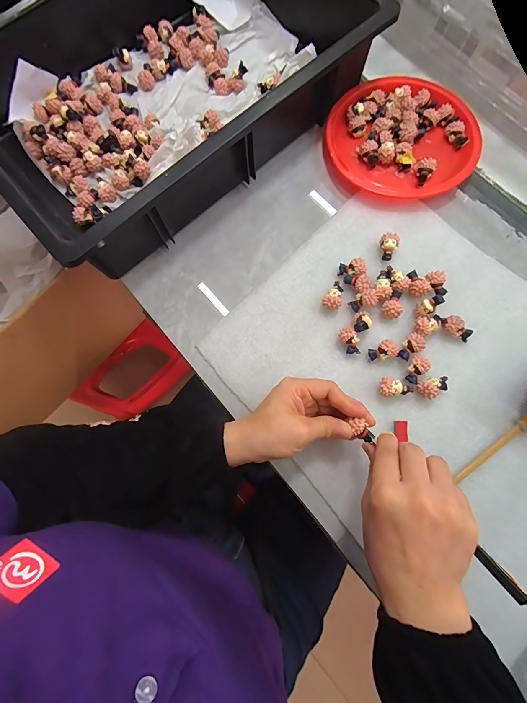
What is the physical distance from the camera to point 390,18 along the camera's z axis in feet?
1.199

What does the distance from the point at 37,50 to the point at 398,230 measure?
51.3 centimetres

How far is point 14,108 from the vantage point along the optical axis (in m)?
0.429

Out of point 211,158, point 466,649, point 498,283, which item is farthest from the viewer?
point 498,283

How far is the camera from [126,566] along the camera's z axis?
0.225 m

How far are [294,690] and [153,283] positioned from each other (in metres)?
0.552

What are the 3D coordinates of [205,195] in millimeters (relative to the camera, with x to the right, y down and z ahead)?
(-68, -182, 383)

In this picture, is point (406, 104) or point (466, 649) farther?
point (406, 104)

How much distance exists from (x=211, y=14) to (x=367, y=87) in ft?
0.839

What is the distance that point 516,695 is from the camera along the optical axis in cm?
19.7

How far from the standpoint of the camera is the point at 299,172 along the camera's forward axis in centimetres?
42.7

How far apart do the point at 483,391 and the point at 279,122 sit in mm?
367

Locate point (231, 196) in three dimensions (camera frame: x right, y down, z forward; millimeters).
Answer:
(-40, -195, 414)

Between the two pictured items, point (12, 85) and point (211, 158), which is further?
point (12, 85)

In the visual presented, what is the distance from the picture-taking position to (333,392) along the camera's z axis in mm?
294

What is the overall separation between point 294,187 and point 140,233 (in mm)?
205

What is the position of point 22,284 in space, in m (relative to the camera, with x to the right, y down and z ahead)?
(-0.436, -0.122, 0.595)

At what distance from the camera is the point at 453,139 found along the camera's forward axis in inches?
16.51

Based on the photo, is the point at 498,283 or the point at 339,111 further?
the point at 339,111

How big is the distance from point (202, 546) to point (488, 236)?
1.572 ft

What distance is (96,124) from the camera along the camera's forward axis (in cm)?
42.4

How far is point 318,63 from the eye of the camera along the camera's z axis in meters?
0.350

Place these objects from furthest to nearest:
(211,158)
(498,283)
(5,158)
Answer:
(5,158), (498,283), (211,158)
